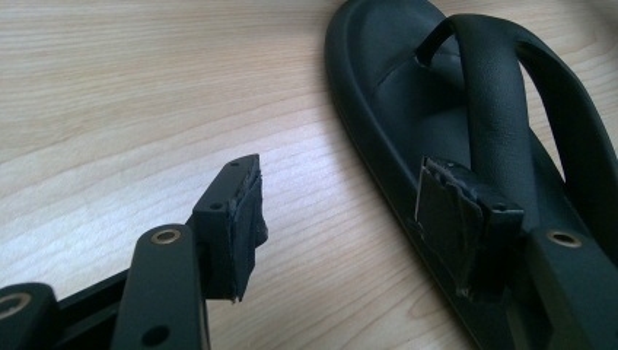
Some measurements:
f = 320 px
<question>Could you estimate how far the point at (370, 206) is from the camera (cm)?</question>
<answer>16.4 cm</answer>
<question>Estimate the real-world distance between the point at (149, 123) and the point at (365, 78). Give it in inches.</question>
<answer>4.4 in</answer>
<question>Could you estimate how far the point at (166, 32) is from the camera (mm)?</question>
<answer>166 mm</answer>
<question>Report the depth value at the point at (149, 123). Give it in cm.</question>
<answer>14.5 cm</answer>
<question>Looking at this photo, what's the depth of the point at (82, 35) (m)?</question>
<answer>0.151 m</answer>
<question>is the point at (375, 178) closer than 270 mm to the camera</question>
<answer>Yes</answer>
